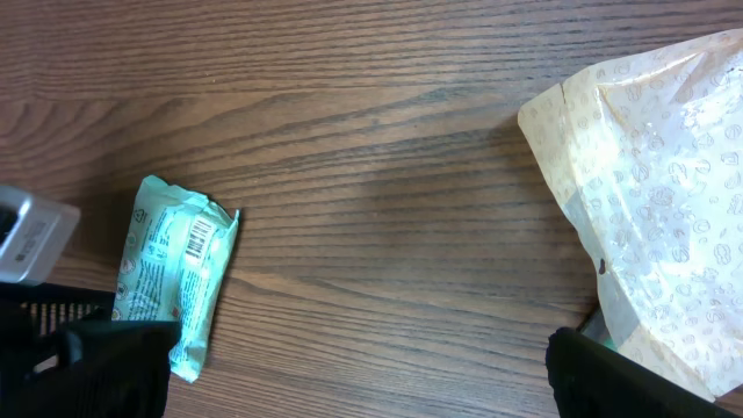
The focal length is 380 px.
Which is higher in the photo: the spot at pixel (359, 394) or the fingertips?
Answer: The fingertips.
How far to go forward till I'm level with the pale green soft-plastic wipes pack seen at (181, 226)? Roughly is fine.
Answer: ~156 millimetres.
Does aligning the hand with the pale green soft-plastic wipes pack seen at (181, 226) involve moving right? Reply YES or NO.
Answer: NO.
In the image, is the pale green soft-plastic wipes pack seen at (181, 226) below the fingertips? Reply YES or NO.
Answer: NO.
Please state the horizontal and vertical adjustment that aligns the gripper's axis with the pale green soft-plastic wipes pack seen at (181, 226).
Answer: 129 millimetres left, 48 millimetres down.
